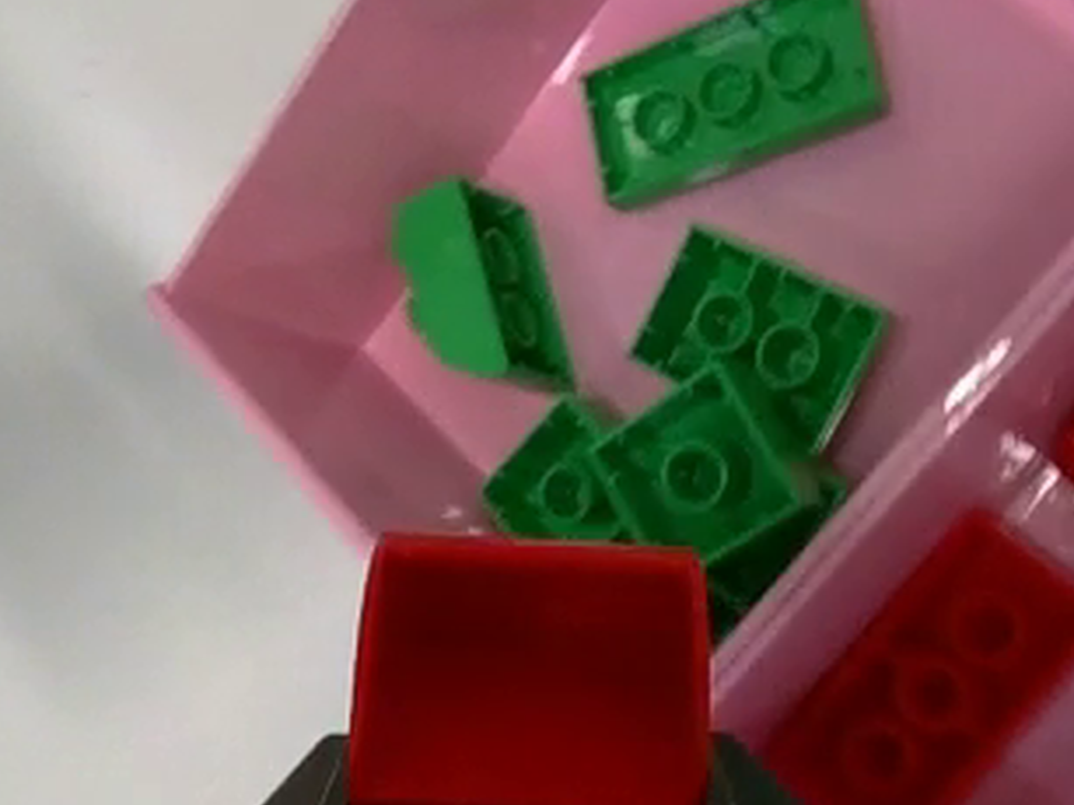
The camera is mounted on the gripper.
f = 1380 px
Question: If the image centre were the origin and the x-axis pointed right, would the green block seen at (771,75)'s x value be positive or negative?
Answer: positive

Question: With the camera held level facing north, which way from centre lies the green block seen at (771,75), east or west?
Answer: east

